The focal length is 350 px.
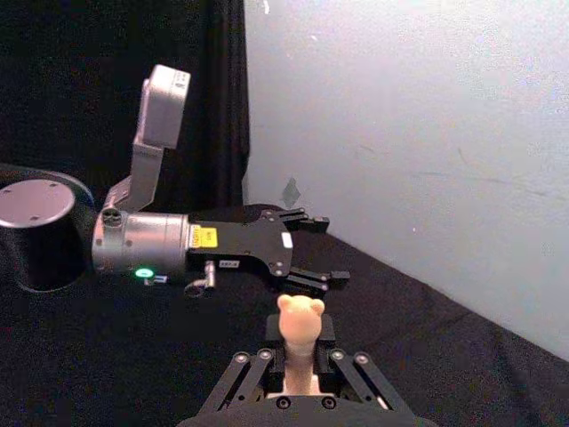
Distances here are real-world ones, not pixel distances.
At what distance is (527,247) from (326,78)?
17.20 inches

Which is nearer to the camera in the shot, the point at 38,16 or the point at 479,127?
the point at 479,127

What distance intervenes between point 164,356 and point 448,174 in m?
0.426

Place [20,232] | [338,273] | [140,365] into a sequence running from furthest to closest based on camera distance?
[140,365], [338,273], [20,232]

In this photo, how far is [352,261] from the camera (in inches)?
23.46

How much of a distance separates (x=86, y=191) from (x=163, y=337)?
0.181m

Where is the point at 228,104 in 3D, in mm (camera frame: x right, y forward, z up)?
(-140, 894, 279)

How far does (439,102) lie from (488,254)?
215mm

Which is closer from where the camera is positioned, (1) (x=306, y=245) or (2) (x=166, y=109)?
(2) (x=166, y=109)

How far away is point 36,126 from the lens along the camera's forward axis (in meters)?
0.745

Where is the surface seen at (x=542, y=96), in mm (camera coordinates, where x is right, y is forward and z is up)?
(285, 381, 129)

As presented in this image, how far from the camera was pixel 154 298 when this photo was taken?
0.462 meters

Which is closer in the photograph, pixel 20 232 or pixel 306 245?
pixel 20 232

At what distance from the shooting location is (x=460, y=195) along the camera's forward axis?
47.4 cm

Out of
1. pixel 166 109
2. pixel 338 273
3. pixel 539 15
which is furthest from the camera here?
pixel 539 15

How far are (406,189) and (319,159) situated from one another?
215mm

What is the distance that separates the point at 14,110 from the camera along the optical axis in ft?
2.363

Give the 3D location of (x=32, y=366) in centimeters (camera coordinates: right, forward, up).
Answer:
(-24.4, 33.8, -14.9)

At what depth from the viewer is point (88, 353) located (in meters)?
0.358

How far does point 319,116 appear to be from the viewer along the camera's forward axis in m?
0.692

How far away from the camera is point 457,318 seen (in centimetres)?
45.3

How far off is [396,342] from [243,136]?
2.209ft

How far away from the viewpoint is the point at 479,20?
422 millimetres
